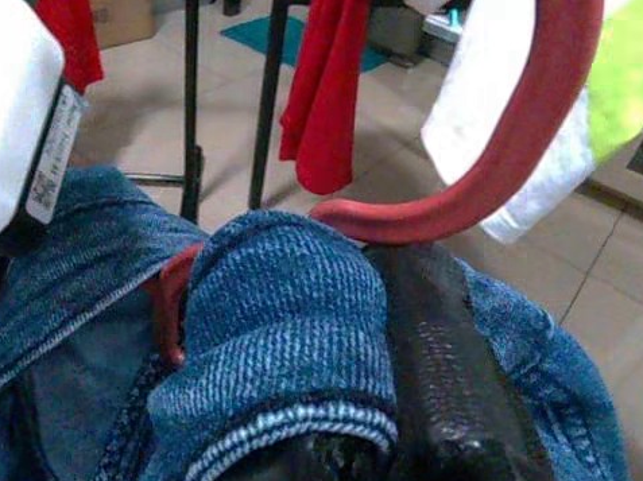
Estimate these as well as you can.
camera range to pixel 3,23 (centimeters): 9
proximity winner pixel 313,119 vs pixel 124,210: pixel 124,210
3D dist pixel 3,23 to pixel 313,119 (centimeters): 42
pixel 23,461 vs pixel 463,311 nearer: pixel 463,311
